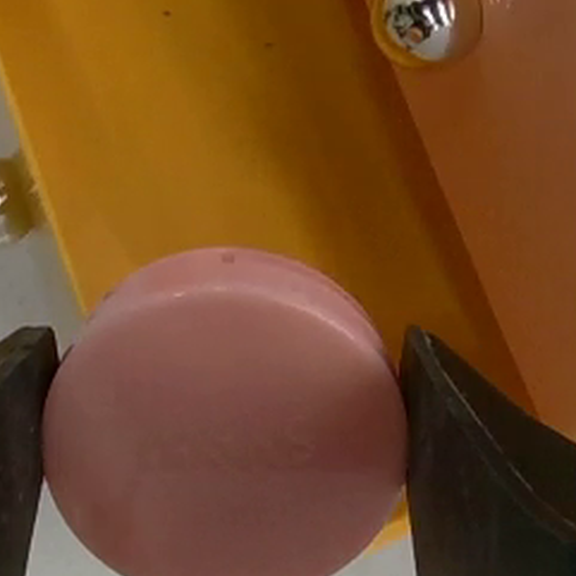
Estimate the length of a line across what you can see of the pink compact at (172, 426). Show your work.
Real size ≈ 5.2 cm
Edge pixels: (44, 426), (405, 426)
Size in the image = 405 − 44 = 361 px
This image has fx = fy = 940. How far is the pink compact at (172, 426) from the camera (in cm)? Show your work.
Distance from the camera = focal length × real size ÷ size in the image = 940 × 5.2 ÷ 361 = 13.5 cm
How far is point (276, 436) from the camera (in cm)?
13.4
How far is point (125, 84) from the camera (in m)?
0.29
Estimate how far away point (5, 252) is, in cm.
36.6
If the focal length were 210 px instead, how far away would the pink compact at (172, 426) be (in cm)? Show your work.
Distance from the camera = focal length × real size ÷ size in the image = 210 × 5.2 ÷ 361 = 3.0 cm
